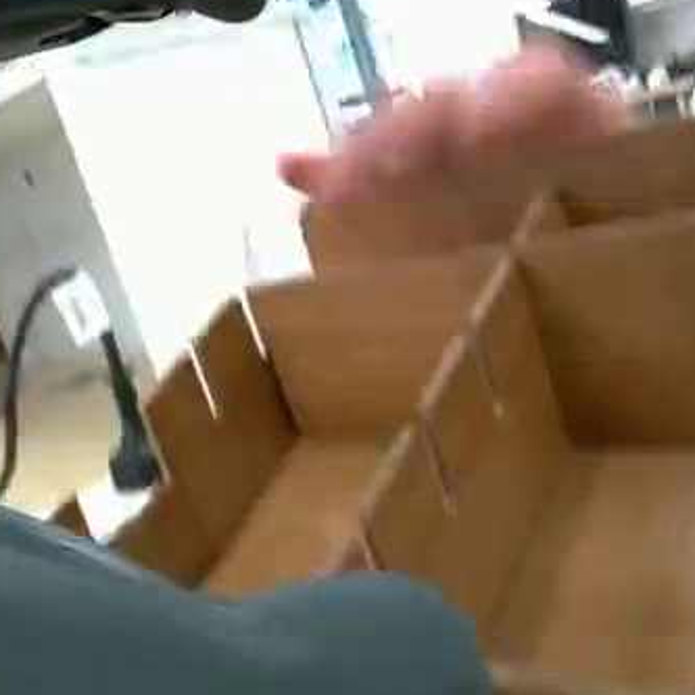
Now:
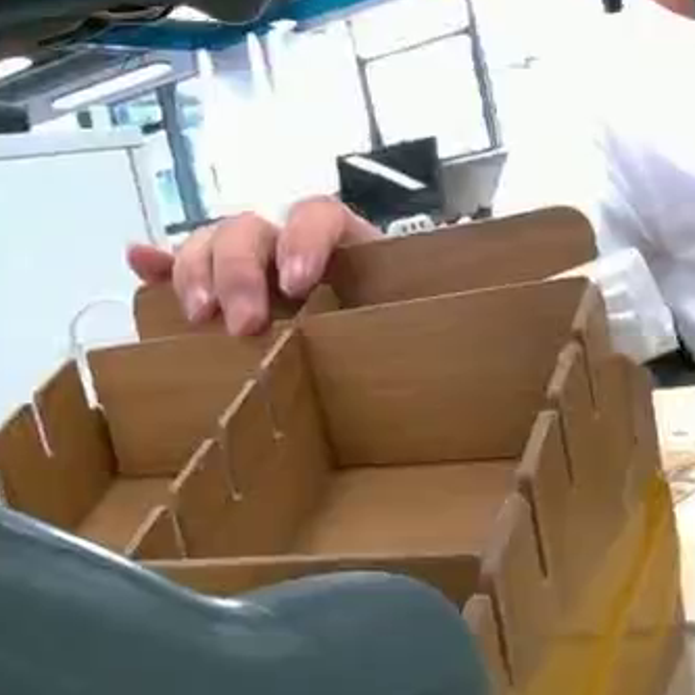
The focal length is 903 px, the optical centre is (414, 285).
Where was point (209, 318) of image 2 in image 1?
[397, 243]
